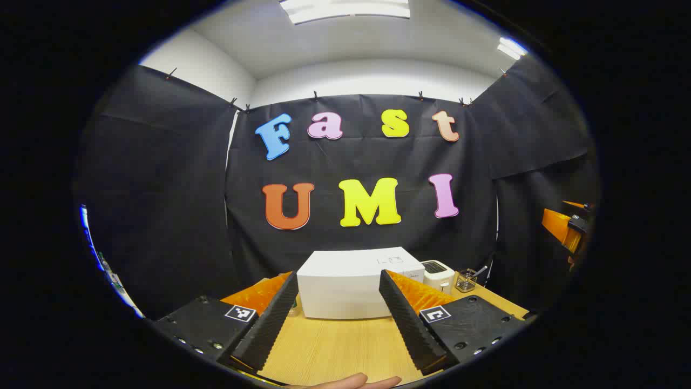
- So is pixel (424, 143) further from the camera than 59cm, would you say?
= Yes.
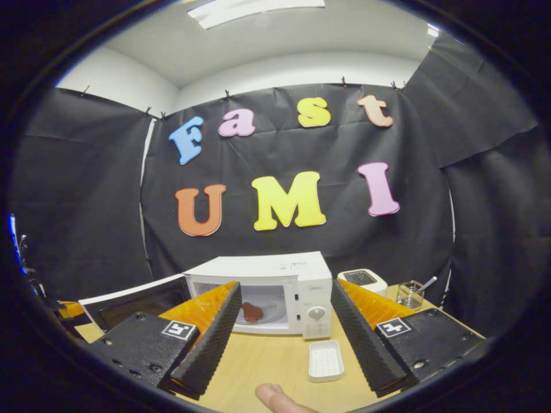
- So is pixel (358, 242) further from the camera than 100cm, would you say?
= No.
